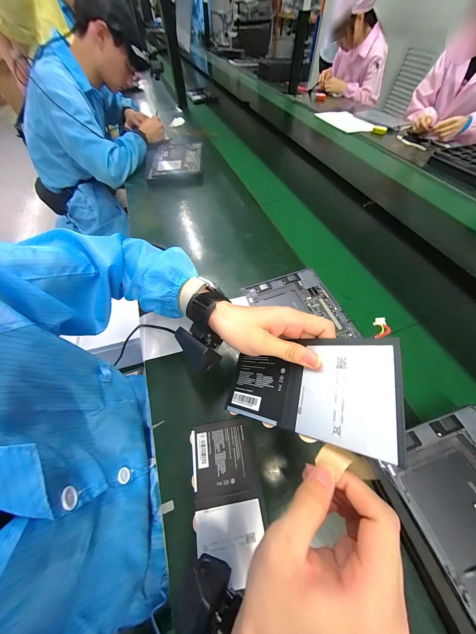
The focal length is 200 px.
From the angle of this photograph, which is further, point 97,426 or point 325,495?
point 97,426

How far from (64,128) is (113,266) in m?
0.807

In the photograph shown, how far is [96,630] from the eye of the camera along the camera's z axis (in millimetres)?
188

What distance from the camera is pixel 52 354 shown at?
8.81 inches

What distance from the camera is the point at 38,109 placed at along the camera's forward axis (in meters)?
0.698

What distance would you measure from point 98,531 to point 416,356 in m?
0.539

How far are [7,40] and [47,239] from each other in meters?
1.585

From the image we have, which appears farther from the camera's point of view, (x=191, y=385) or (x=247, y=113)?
(x=247, y=113)

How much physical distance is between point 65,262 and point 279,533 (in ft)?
1.144

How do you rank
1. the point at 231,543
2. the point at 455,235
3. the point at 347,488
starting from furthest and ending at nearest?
the point at 455,235 > the point at 231,543 > the point at 347,488

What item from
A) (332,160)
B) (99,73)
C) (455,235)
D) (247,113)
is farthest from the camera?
(247,113)

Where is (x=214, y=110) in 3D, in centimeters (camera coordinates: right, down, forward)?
(-14.5, -127.8, 124.9)

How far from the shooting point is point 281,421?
0.191m

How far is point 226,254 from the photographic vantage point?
1.739 feet

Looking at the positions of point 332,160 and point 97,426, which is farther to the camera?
point 332,160

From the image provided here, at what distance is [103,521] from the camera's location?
0.250 meters

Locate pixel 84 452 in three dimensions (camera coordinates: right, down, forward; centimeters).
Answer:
(-19.0, 16.8, 25.1)

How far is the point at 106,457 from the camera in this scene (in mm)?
280

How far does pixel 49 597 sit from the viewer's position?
6.88 inches

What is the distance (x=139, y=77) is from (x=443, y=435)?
229.5 centimetres

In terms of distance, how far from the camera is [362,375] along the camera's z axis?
167 mm

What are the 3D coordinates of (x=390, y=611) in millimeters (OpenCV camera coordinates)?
(79, 152, 105)

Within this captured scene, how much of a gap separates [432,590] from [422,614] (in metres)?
0.029
